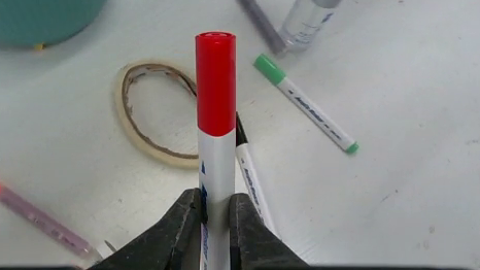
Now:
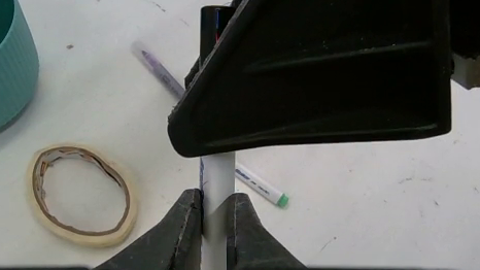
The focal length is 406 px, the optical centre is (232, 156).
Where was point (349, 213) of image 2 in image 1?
[413, 169]
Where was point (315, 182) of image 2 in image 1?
[385, 133]
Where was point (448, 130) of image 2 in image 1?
moved
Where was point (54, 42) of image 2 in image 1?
out of view
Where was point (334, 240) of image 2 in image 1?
[395, 193]
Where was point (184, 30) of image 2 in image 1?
out of view
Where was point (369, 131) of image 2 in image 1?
moved
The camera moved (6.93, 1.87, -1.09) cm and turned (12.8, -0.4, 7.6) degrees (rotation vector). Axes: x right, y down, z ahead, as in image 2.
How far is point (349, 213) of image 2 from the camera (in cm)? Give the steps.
Match in image 1: (413, 169)
Lens distortion: small
Corrected for the turn = (413, 169) rotated by (-12.8, 0.4, -7.6) degrees = (427, 236)
Shift in x = 427 - 349 = 78 px
Pixels from centre = 427 - 232 = 195 px
Depth = (focal length * move right - pixels from centre * move ahead) / shift = (406 * 6.93 - 195 * (-1.09)) / 78 = (2813.58 - (-212.55)) / 78 = 3026.13 / 78 = 38.8 cm
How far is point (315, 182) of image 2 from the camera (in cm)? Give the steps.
Match in image 1: (385, 133)
Lens distortion: small
Corrected for the turn = (385, 133) rotated by (-12.8, 0.4, -7.6) degrees = (391, 204)
Shift in x = 391 - 315 = 76 px
Pixels from centre = 391 - 232 = 159 px
Depth = (focal length * move right - pixels from centre * move ahead) / shift = (406 * 6.93 - 159 * (-1.09)) / 76 = (2813.58 - (-173.31)) / 76 = 2986.89 / 76 = 39.3 cm
